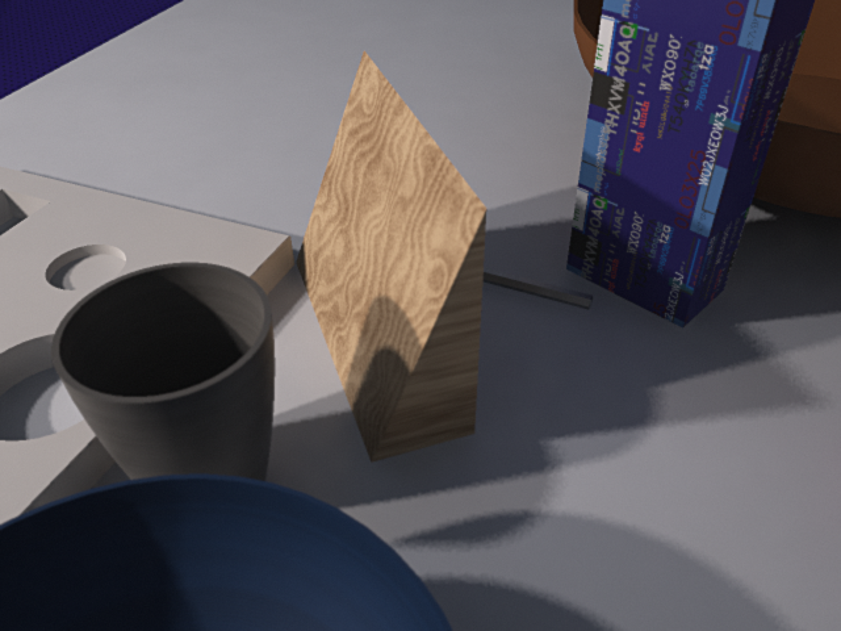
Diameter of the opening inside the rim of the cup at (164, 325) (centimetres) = 5
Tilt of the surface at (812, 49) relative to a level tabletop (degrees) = 35
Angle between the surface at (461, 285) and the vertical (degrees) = 0
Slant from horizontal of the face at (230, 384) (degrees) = 87
